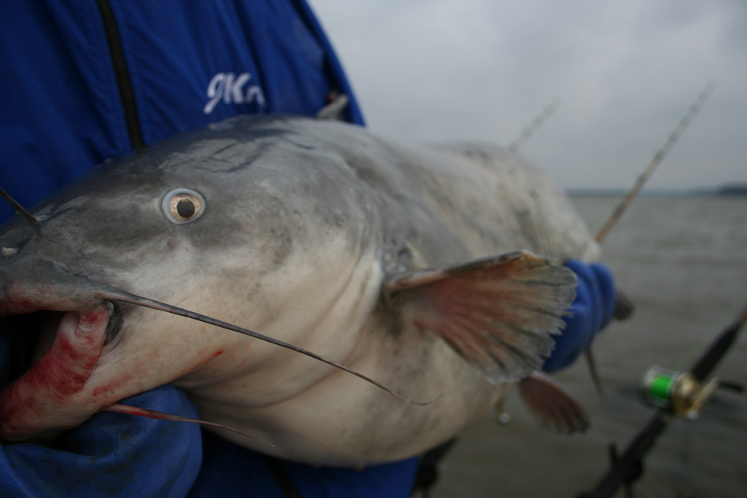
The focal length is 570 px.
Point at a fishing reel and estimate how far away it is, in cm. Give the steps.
Location: (677, 391)
Endpoints: (640, 387), (740, 390)
Span in pixels = √((740 - 640)² + (390 - 387)²) = 100 px
Actual span ≈ 11.0 cm
Depth = focal length × actual span / span in pixels = 570 × 11.0 / 100 = 62.7 cm
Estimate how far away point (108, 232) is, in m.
0.24
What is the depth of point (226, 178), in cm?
27.7
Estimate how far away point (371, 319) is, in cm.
31.9
